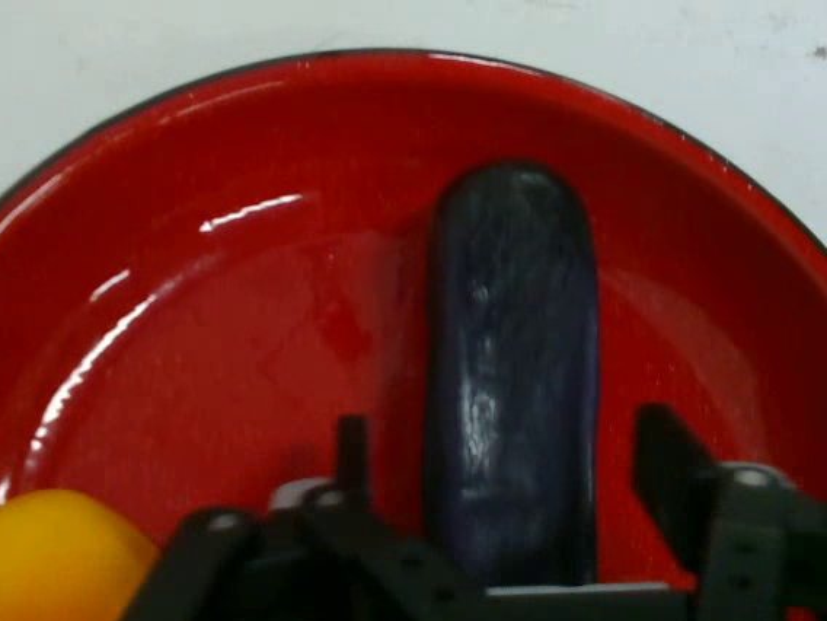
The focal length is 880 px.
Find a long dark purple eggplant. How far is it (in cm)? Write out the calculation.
Pixel: (511, 379)
Opposite edges: (426, 373), (598, 375)
Apparent size = √((598 − 426)² + (375 − 373)²) = 172 px
Physical size ≈ 3.6 cm
Distance from the camera = focal length × physical size ÷ apparent size = 880 × 3.6 ÷ 172 = 18.4 cm
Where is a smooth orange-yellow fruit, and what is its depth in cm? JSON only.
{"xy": [19, 598], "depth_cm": 16.0}
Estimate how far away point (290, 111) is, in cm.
21.2
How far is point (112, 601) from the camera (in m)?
0.162
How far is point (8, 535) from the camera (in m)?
0.166
